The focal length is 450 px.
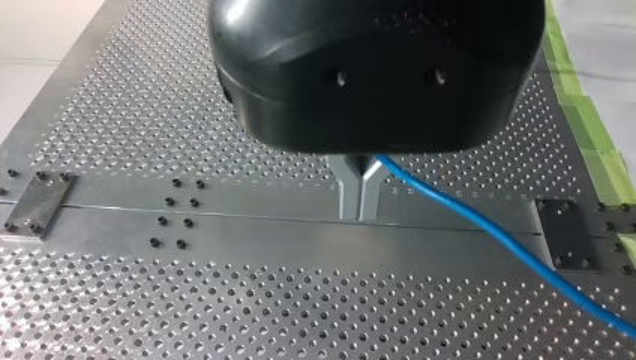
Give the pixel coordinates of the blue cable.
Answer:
[479, 221]

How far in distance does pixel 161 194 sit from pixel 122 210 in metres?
0.048

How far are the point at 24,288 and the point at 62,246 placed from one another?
0.057 meters

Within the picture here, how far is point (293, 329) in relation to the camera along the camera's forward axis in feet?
1.501

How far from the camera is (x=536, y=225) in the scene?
0.543m

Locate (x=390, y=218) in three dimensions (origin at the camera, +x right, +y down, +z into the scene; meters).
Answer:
(0.081, 0.029, 0.548)

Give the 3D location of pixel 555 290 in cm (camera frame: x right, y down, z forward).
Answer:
(24.9, 10.3, 49.1)

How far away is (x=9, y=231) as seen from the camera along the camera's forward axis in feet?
1.716

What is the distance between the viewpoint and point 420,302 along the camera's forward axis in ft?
1.581

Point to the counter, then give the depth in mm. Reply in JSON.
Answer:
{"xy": [188, 299], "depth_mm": 477}

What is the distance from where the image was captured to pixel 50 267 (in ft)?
1.636

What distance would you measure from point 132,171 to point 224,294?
0.224 metres

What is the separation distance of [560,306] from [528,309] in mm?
34

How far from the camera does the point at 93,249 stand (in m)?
0.514

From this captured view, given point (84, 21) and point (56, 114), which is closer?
point (56, 114)

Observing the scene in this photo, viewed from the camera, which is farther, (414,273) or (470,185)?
(470,185)

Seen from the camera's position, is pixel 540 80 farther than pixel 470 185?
Yes

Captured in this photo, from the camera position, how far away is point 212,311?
1.538 ft

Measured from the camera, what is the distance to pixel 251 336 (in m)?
0.453
